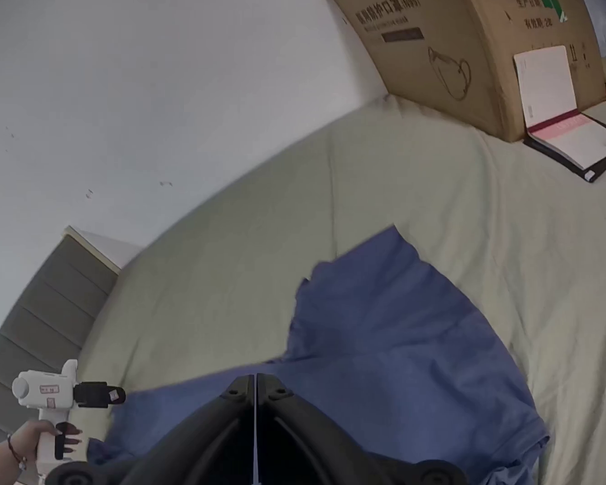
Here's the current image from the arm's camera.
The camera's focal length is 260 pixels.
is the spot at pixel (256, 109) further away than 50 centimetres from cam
yes
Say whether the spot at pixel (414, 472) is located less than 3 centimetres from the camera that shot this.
no
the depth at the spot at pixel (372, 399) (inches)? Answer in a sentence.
The spot at pixel (372, 399) has a depth from the camera of 8.5 inches.
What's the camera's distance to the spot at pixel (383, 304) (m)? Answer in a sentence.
The range from the camera to the spot at pixel (383, 304) is 0.281 metres.
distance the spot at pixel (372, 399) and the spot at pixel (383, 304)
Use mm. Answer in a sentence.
The distance of the spot at pixel (372, 399) from the spot at pixel (383, 304) is about 104 millimetres.
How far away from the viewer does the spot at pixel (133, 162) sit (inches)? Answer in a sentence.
The spot at pixel (133, 162) has a depth from the camera of 33.6 inches.
